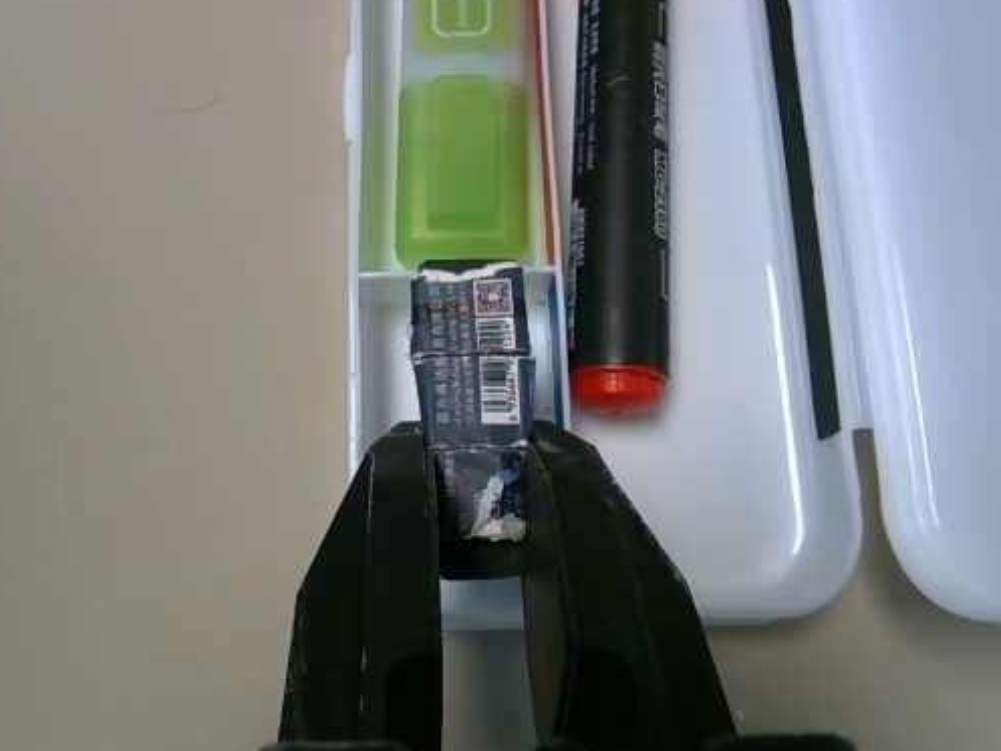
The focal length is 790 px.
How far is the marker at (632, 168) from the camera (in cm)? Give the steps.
Physical size ≈ 1.8 cm
Edge pixels: (573, 168), (669, 168)
Size in the image = 669 − 573 = 96 px
Depth = focal length × physical size / size in the image = 790 × 1.8 / 96 = 14.8 cm
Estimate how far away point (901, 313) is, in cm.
13.4
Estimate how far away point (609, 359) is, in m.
0.138
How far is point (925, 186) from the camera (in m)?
0.133
